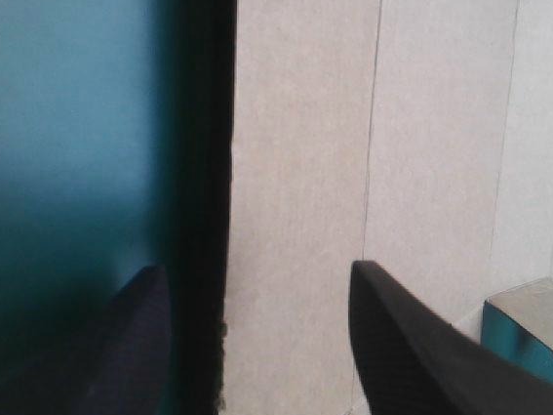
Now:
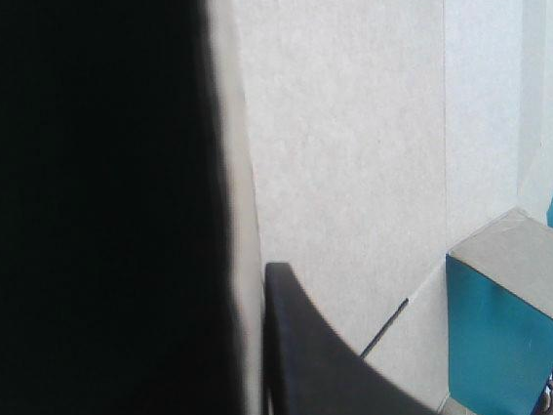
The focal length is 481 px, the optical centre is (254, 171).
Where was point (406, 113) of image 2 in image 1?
[470, 170]
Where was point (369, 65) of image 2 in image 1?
[450, 127]
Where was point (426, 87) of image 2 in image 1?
[488, 155]
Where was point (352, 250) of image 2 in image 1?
[419, 263]
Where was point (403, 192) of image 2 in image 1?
[460, 232]
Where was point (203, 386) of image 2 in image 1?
on the gripper
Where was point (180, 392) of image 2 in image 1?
on the gripper
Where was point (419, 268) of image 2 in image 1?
[463, 301]
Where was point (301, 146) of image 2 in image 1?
[400, 172]
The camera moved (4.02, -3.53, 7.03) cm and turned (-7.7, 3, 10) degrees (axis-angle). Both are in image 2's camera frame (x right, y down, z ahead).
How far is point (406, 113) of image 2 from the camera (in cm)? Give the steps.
Match in image 1: (470, 170)
Lens distortion: small
Without the rotation = (470, 170) rotated by (7.7, -3, -10) degrees = (434, 71)
Parallax in y = 71 − 113 = -42 px
Pixels from centre = 71 − 171 = -100 px
Depth = (focal length × move down − pixels from centre × move ahead) / parallax = (481 × (-3.53) − (-100) × 7.03) / (-42) = (-1697.93 − (-703)) / (-42) = -994.93 / (-42) = 23.7 cm
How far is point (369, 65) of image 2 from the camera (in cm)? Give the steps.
Match in image 1: (450, 127)
Lens distortion: small
Without the rotation = (450, 127) rotated by (7.7, -3, -10) degrees = (410, 31)
Parallax in x = 410 − 369 = 41 px
Pixels from centre = 410 − 254 = 156 px
Depth = (focal length × move right − pixels from centre × move ahead) / parallax = (481 × 4.02 − 156 × 7.03) / 41 = (1933.62 − 1096.68) / 41 = 836.94 / 41 = 20.4 cm
